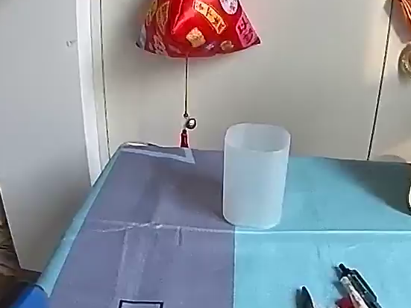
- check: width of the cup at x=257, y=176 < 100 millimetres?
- yep
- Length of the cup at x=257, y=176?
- 117 millimetres
